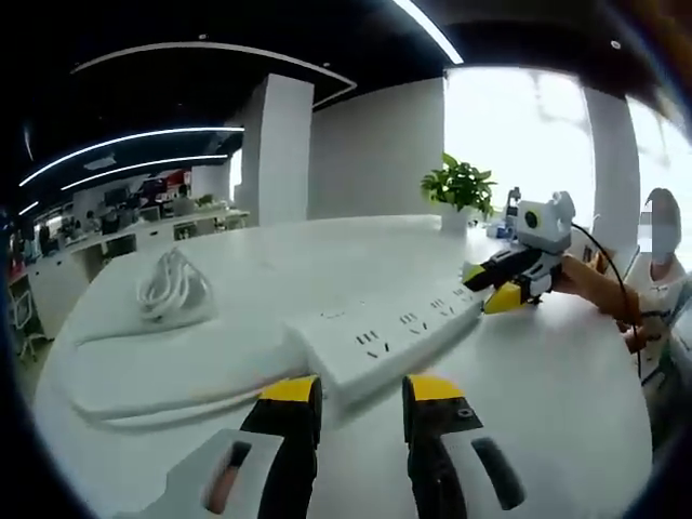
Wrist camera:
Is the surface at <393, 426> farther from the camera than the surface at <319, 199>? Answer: No.
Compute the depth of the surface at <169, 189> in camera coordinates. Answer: Approximately 317.3 cm.
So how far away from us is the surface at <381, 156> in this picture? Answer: 259.6 cm or so.
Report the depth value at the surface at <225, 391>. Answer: The depth is 12.8 cm.
